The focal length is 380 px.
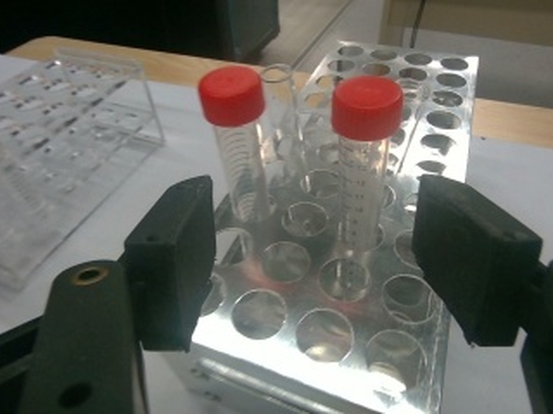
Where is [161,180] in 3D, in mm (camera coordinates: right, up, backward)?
(-88, 21, -293)

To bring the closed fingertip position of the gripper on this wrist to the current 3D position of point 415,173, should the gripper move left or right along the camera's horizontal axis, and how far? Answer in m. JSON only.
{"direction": "right", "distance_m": 0.053}

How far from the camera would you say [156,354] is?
0.20 meters

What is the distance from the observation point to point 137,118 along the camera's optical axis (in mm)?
301

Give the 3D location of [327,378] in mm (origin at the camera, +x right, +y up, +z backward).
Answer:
(16, -53, -115)

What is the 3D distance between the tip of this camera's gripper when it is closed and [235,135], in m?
0.04

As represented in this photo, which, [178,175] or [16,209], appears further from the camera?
[178,175]

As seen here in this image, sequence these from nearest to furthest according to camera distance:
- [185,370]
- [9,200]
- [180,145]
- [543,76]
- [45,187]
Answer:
1. [185,370]
2. [9,200]
3. [45,187]
4. [180,145]
5. [543,76]

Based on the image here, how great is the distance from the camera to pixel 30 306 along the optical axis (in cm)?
22.3

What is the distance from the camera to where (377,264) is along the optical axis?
5.58 inches

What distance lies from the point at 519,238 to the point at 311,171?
11.9cm

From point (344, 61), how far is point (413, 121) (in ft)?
0.27

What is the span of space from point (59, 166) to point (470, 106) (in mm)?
263

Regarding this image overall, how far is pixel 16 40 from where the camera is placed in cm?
115.6

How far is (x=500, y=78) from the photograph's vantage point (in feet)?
5.68

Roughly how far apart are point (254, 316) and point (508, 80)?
6.684ft

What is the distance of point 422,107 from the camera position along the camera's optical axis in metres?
0.21

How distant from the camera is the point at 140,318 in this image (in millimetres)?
74

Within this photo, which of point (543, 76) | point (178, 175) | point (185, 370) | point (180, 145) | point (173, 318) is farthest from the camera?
point (543, 76)

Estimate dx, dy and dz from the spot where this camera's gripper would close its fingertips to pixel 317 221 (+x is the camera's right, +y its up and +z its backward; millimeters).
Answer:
(5, 0, -47)

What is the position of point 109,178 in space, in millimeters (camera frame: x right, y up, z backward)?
(-127, 22, -290)

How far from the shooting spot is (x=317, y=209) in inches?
6.43

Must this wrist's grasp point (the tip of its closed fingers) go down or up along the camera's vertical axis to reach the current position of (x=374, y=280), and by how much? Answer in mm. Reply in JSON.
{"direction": "down", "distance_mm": 21}

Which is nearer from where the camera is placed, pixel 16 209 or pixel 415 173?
pixel 415 173

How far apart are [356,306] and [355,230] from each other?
0.098 ft

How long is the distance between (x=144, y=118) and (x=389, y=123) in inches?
9.48

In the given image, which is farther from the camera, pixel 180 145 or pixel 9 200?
pixel 180 145
